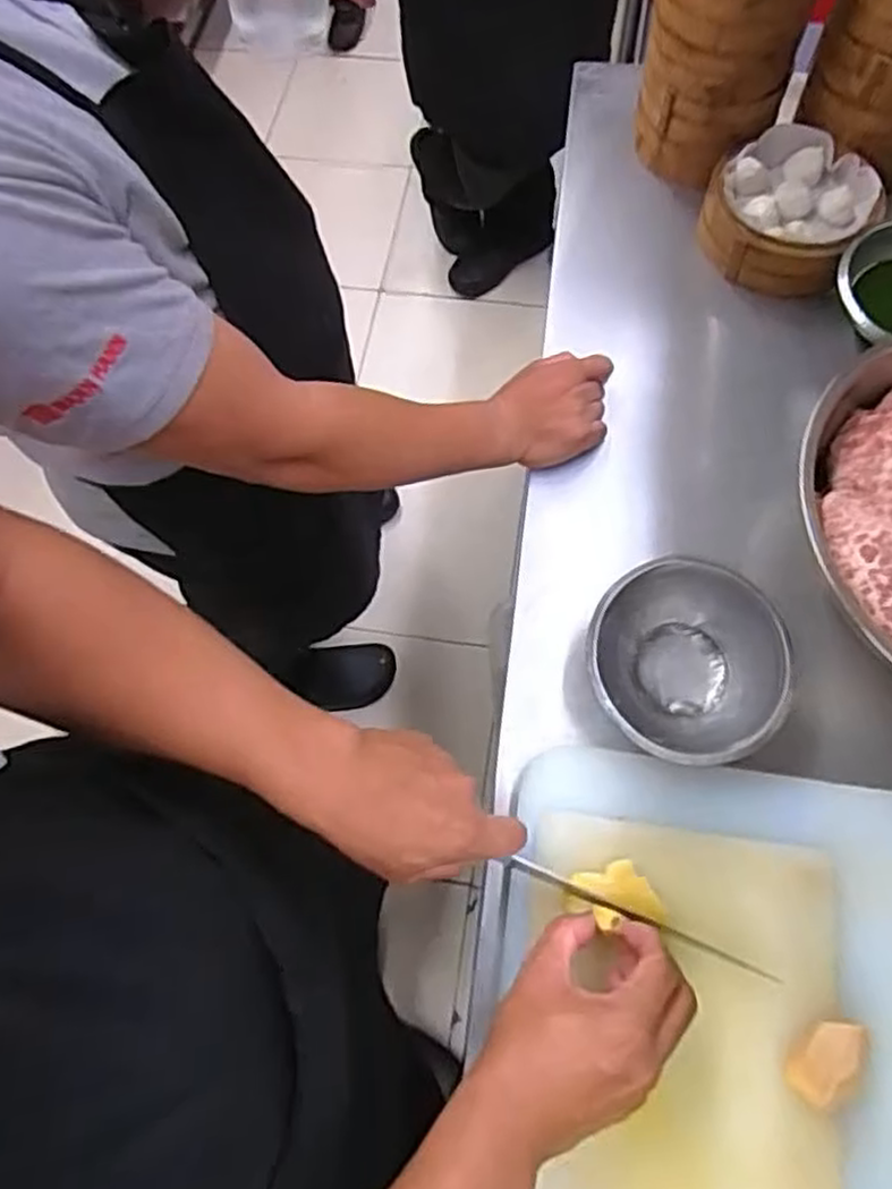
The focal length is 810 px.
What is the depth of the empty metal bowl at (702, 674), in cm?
63.6
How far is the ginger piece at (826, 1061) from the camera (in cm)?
50.9
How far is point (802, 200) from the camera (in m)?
0.792
